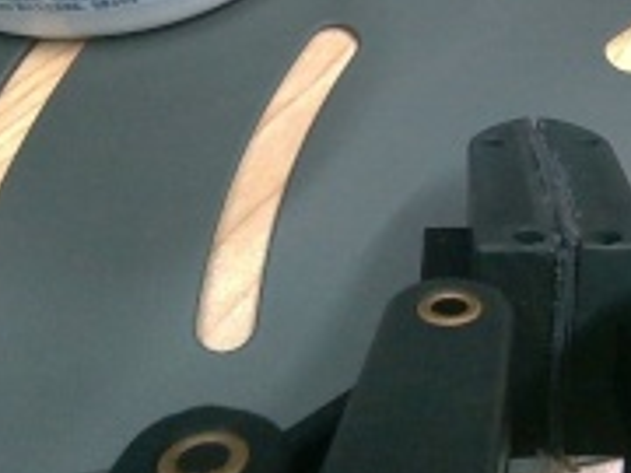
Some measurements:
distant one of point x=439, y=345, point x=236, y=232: point x=236, y=232
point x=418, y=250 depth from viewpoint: 11 centimetres
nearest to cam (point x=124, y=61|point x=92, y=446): point x=92, y=446
